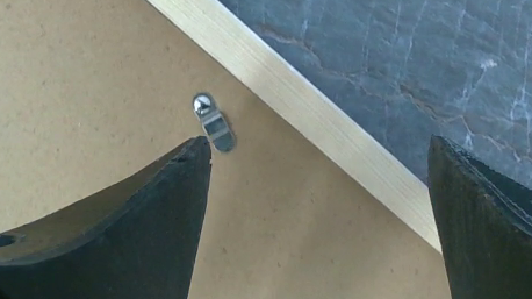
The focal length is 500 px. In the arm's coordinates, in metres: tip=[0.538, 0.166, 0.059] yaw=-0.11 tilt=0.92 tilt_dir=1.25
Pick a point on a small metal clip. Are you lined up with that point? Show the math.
Small metal clip: pixel (220, 134)
Going straight down, the gripper lands at: (292, 136)
Offset right in the picture ≈ -0.026 m
Offset up in the picture ≈ 0.001 m
Picture right, in the arm's axes = (cos(yaw), sin(yaw)) = (cos(-0.11), sin(-0.11)) = (0.994, -0.110)
Picture up, in the arm's axes = (-sin(yaw), cos(yaw)) = (0.110, 0.994)
Move = offset right * picture right + offset up * picture up = -0.026 * (0.994, -0.110) + 0.001 * (0.110, 0.994) = (-0.026, 0.004) m
New position = tip + move = (0.538, 0.166) + (-0.026, 0.004) = (0.512, 0.170) m
Length of the move = sqrt((-0.026)^2 + 0.004^2) = 0.026 m
Lined up (within 0.02 m)? 0.026 >= 0.02, so no
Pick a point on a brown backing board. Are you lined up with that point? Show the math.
Brown backing board: pixel (18, 78)
Going straight down, the gripper lands at: (292, 136)
Offset right in the picture ≈ -0.092 m
Offset up in the picture ≈ 0.021 m
Picture right, in the arm's axes = (cos(yaw), sin(yaw)) = (cos(-0.11), sin(-0.11)) = (0.994, -0.110)
Picture up, in the arm's axes = (-sin(yaw), cos(yaw)) = (0.110, 0.994)
Move = offset right * picture right + offset up * picture up = -0.092 * (0.994, -0.110) + 0.021 * (0.110, 0.994) = (-0.089, 0.031) m
New position = tip + move = (0.538, 0.166) + (-0.089, 0.031) = (0.449, 0.197) m
Length of the move = sqrt((-0.089)^2 + 0.031^2) = 0.094 m
Lined up (within 0.02 m)? 0.094 >= 0.02, so no
